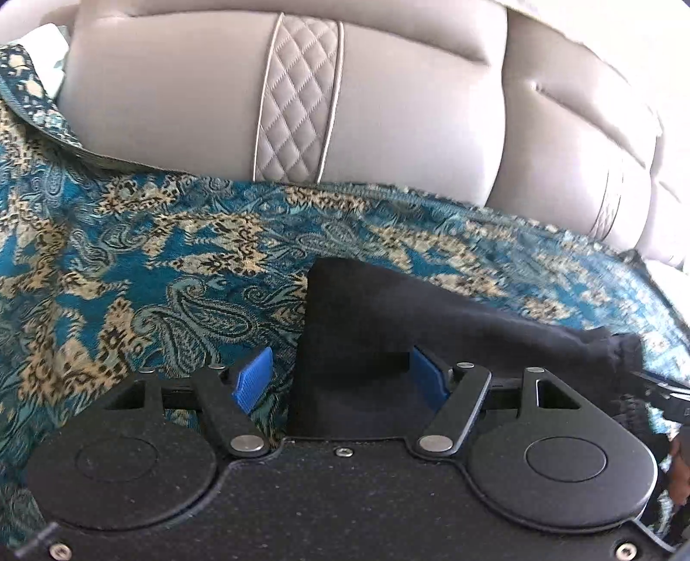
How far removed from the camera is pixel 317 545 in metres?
0.035

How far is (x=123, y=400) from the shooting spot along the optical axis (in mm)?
73

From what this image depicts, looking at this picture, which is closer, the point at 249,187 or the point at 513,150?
the point at 249,187

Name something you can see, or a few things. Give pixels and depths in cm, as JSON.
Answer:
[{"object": "black pants", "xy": [388, 319], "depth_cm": 15.9}, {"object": "teal paisley blanket", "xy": [129, 267], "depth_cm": 21.5}, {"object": "grey leather sofa backrest", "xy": [388, 108], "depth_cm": 35.0}]

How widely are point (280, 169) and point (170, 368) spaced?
0.263 meters

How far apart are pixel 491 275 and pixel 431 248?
0.069m

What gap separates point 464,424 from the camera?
0.065 metres

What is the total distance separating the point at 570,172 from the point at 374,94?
38.6cm

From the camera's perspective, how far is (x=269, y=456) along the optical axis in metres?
0.056

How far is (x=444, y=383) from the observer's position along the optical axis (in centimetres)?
10.3

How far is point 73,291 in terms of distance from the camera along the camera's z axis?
0.564ft

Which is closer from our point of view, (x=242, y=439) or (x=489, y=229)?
(x=242, y=439)

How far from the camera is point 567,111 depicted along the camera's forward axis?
1.395 feet

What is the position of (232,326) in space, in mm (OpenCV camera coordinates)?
(-74, 37, 200)

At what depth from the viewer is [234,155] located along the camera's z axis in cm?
33.4

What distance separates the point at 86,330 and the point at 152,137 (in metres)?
0.246

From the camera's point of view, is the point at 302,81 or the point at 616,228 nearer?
the point at 302,81

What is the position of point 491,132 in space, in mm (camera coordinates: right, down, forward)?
(216, -203, 408)
